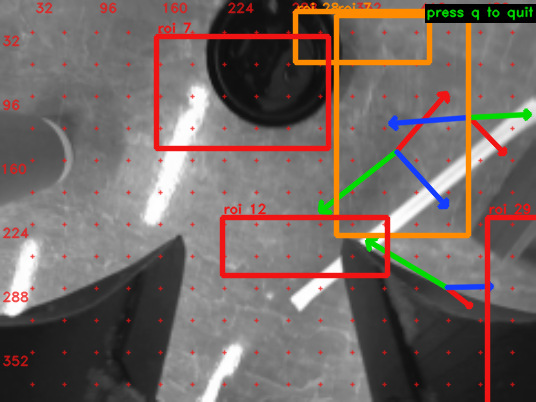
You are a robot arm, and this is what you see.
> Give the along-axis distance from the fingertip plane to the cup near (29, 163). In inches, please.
3.8 inches
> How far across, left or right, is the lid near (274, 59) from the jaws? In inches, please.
0.3 inches right
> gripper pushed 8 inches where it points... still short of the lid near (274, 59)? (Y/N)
N
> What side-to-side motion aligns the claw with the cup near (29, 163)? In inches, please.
6.8 inches left
